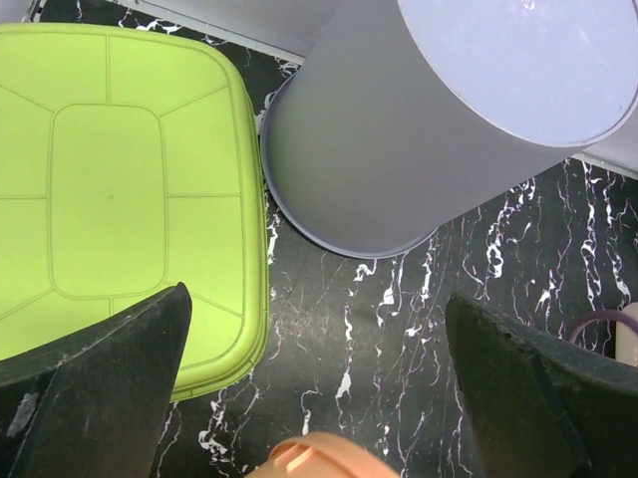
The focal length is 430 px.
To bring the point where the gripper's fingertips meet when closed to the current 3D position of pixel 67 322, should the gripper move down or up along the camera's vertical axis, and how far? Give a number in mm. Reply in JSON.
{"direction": "down", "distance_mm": 43}

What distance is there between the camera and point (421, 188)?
322 mm

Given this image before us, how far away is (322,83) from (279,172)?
5.20 inches

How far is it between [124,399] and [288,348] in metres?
0.359

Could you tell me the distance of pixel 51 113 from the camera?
352 mm

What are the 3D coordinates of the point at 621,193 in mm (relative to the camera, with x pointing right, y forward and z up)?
(454, 638, 68)

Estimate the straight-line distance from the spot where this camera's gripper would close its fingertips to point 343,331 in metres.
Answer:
0.334

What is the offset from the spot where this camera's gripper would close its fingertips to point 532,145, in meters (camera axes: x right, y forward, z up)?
(0.124, 0.096, 0.074)

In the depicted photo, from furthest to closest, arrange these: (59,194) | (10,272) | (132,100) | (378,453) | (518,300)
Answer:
(518,300), (378,453), (132,100), (59,194), (10,272)

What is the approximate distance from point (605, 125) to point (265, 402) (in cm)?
37.1

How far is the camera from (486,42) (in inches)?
9.75

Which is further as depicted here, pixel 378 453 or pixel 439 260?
pixel 439 260

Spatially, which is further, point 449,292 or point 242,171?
point 449,292

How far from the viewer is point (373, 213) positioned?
0.387 m

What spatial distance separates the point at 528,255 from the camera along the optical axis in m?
0.566

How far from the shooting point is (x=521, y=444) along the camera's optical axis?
9.1 cm

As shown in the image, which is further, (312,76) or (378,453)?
(378,453)

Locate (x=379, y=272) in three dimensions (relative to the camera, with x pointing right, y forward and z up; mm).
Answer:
(70, 498, -39)

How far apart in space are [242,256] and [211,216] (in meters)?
0.043

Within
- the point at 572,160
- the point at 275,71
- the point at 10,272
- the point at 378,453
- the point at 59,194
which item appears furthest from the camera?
the point at 572,160

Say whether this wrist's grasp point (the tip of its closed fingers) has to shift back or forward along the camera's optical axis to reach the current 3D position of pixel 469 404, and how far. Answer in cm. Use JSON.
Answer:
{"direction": "back", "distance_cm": 2.6}

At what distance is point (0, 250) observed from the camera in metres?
0.323

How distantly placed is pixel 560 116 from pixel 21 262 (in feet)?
1.270

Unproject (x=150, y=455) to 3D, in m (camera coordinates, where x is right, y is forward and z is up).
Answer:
(-0.046, 0.116, -0.059)

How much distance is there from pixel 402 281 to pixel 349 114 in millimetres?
251

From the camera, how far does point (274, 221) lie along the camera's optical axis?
0.472 meters

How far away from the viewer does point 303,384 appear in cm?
44.8
